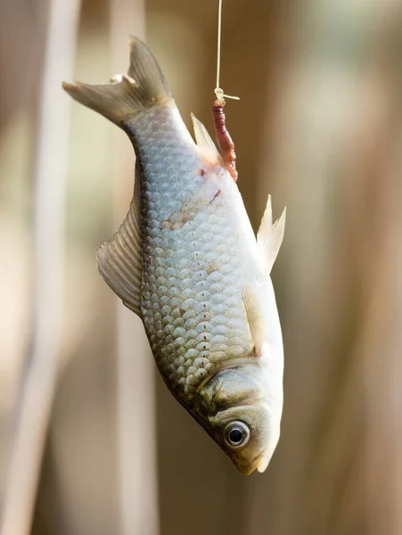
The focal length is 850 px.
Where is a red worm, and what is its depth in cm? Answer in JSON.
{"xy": [225, 139], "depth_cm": 22.6}
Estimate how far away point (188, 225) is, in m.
0.23
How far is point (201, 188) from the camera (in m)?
0.23
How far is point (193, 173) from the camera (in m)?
0.23
